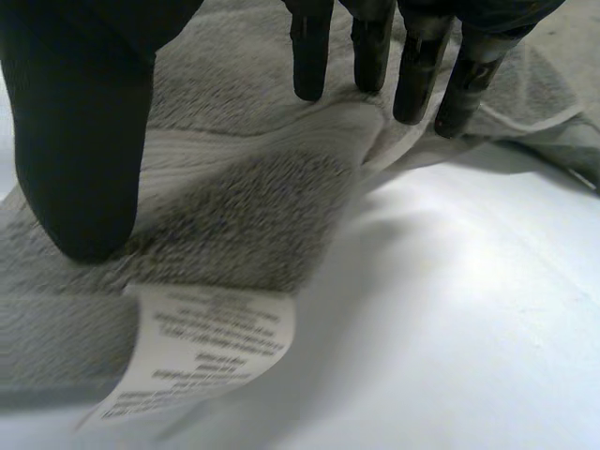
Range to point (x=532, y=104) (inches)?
11.6
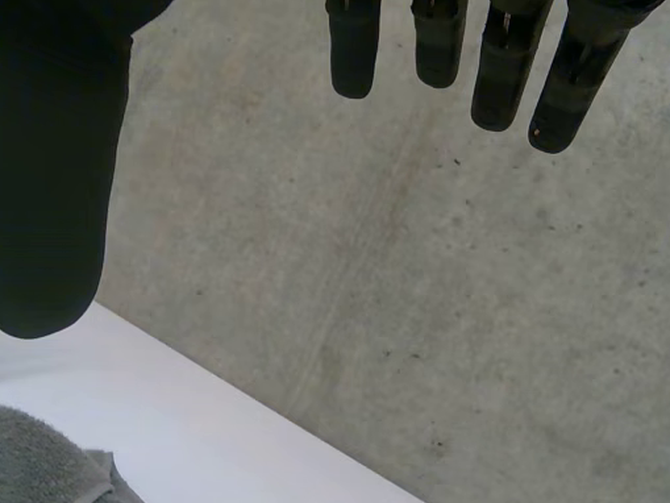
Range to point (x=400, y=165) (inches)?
28.3
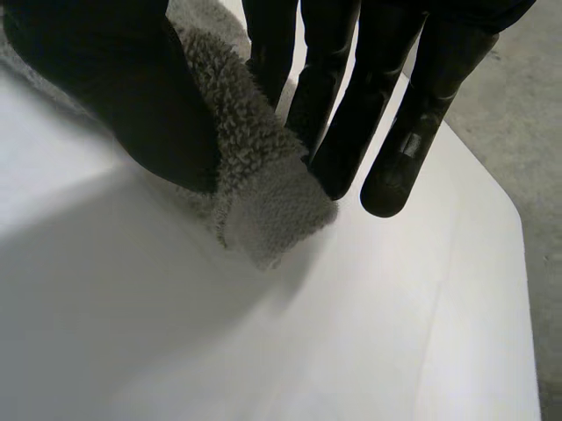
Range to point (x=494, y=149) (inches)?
22.1
